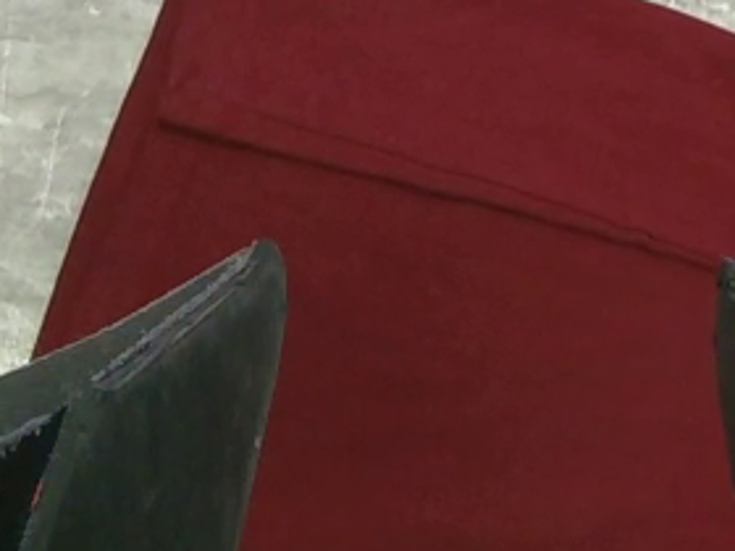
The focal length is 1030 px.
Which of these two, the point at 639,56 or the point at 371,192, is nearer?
the point at 371,192

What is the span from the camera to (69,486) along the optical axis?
0.091m

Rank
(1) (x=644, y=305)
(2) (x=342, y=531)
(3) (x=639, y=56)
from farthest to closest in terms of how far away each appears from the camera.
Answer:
(3) (x=639, y=56) > (1) (x=644, y=305) > (2) (x=342, y=531)

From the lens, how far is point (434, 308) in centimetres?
37.7

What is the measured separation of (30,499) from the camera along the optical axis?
8.5cm

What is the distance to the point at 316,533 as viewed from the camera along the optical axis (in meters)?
0.346

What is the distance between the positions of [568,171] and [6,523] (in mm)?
346

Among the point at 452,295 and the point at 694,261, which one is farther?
the point at 694,261

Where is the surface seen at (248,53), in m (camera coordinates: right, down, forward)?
(-0.043, -0.081, 0.380)

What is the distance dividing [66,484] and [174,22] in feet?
1.018

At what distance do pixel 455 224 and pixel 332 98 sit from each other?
0.215 feet

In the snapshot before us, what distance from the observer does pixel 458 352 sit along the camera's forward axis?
37.5cm

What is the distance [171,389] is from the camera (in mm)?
112

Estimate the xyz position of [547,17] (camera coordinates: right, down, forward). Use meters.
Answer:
(0.076, -0.109, 0.423)

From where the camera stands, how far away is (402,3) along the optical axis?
40.5 centimetres

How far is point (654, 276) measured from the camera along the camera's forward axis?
15.98 inches

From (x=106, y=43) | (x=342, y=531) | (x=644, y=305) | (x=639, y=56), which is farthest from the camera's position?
(x=639, y=56)

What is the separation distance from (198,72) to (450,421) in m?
0.152

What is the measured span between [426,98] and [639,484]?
166 mm

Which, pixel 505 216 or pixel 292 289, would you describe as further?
pixel 505 216

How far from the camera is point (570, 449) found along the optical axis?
37.7cm

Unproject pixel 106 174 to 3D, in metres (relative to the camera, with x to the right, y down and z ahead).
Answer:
(-0.086, -0.034, 0.358)

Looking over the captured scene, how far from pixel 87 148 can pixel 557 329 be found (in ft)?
0.586
